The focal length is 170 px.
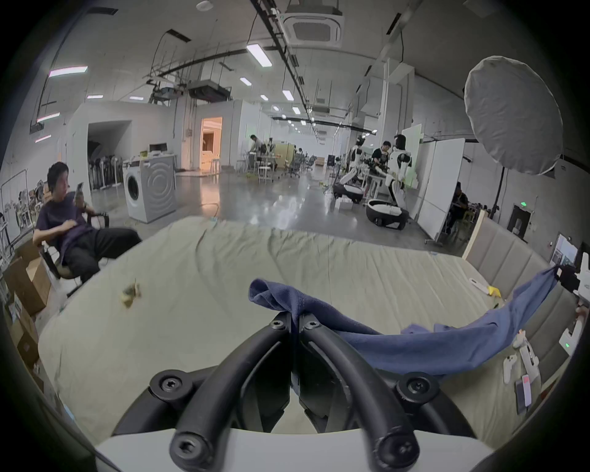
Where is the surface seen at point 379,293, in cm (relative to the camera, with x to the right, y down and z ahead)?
(30.5, 20.7, 56.3)

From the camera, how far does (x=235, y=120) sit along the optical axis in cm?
539.4

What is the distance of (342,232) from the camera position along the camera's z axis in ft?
7.773

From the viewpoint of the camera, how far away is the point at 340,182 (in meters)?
3.908

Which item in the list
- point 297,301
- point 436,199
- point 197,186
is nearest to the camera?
point 297,301

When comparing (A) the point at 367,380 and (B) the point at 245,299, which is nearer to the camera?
(A) the point at 367,380

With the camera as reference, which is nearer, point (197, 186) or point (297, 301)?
point (297, 301)

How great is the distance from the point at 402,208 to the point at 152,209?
147.95 inches

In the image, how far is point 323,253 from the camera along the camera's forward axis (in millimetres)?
783

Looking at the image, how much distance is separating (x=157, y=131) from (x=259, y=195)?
555.9 centimetres

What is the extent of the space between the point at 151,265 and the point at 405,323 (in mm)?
924

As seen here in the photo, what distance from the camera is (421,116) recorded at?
13.491 ft

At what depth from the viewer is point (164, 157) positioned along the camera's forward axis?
5.617 ft

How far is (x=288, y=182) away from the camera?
5176 millimetres

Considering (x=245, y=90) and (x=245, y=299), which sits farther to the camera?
(x=245, y=90)

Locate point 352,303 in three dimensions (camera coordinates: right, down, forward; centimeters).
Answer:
(18.2, 21.4, 51.3)

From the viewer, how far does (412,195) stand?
3368 millimetres

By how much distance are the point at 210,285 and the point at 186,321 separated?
0.505 ft

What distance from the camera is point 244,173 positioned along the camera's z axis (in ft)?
19.270

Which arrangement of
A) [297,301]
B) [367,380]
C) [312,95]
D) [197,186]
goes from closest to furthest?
[367,380] < [297,301] < [197,186] < [312,95]

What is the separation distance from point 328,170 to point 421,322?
6.533 meters

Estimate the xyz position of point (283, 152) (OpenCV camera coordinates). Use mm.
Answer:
(-452, -3118, 6020)

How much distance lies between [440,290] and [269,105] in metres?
7.968
